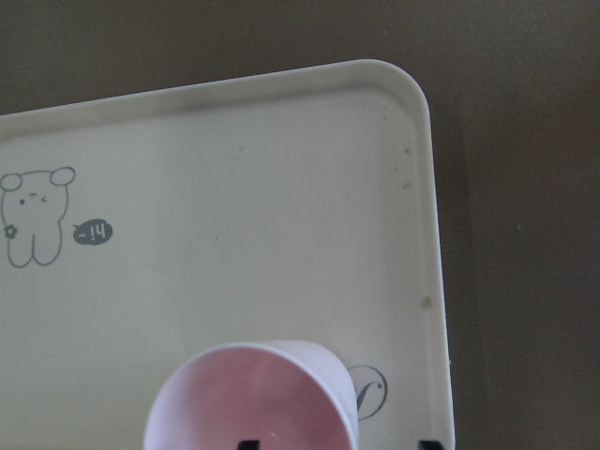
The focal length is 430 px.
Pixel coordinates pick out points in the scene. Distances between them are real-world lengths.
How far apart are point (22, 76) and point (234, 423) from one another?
270mm

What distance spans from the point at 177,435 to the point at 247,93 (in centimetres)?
18.3

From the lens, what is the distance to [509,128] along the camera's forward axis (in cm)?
21.9

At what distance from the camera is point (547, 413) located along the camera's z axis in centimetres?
20.0

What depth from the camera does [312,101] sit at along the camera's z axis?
0.244m

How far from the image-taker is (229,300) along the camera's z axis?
9.54 inches

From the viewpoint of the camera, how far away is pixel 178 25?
27.3cm

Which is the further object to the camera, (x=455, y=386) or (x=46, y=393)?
(x=46, y=393)

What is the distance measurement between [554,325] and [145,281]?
0.218 meters

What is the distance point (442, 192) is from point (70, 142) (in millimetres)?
232

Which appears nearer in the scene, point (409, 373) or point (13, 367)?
point (409, 373)

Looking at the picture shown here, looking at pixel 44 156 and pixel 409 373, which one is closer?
pixel 409 373

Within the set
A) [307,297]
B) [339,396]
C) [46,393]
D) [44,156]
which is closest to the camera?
[339,396]

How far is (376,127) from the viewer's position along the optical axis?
9.20 inches

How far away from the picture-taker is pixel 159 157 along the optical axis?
26.4 centimetres

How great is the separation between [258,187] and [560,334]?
168 mm

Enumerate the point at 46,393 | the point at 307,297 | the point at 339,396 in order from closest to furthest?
the point at 339,396, the point at 307,297, the point at 46,393

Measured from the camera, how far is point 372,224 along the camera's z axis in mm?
228

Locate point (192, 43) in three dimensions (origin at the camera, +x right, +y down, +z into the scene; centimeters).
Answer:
(-6.7, -11.2, 26.9)

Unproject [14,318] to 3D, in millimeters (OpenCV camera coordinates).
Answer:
(-183, 60, 276)

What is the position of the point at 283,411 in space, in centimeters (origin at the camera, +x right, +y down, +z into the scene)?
(-0.9, 9.7, 22.4)

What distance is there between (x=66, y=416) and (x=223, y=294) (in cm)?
12.4

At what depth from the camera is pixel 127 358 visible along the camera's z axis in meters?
0.253
